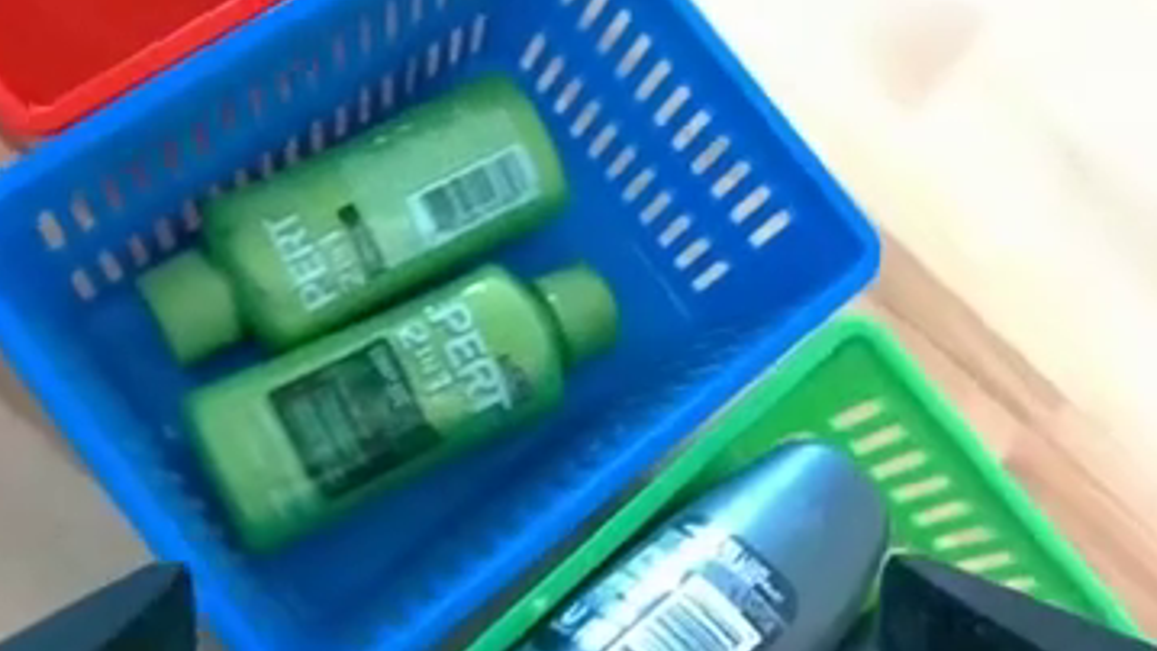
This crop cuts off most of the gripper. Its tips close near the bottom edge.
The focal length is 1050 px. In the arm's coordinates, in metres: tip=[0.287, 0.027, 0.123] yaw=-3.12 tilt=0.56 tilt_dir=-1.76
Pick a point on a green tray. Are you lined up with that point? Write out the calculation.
Green tray: pixel (952, 478)
Where the gripper would land: (468, 631)
Offset right in the image ~ 0.105 m
Offset up in the image ~ 0.032 m
Image right, in the arm's axes = (cos(yaw), sin(yaw)) = (cos(-3.12), sin(-3.12)) = (-1.000, -0.022)
Image up, in the arm's axes = (-sin(yaw), cos(yaw)) = (0.022, -1.000)
Move = offset right * image right + offset up * image up = 0.105 * (-1.000, -0.022) + 0.032 * (0.022, -1.000) = (-0.104, -0.034) m
Goal = tip + move = (0.287, 0.027) + (-0.104, -0.034) = (0.183, -0.007) m
Distance to move = sqrt((-0.104)**2 + (-0.034)**2) = 0.109 m
Lined up (within 0.02 m)? 0.109 >= 0.02, so no
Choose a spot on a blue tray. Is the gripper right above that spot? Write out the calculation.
Blue tray: pixel (729, 140)
Where the gripper would land: (468, 631)
Offset right in the image ~ 0.059 m
Offset up in the image ~ 0.106 m
Image right, in the arm's axes = (cos(yaw), sin(yaw)) = (cos(-3.12), sin(-3.12)) = (-1.000, -0.022)
Image up, in the arm's axes = (-sin(yaw), cos(yaw)) = (0.022, -1.000)
Move = offset right * image right + offset up * image up = 0.059 * (-1.000, -0.022) + 0.106 * (0.022, -1.000) = (-0.057, -0.107) m
Goal = tip + move = (0.287, 0.027) + (-0.057, -0.107) = (0.230, -0.080) m
Distance to move = sqrt((-0.057)**2 + (-0.107)**2) = 0.121 m
Lined up (within 0.02 m)? 0.121 >= 0.02, so no
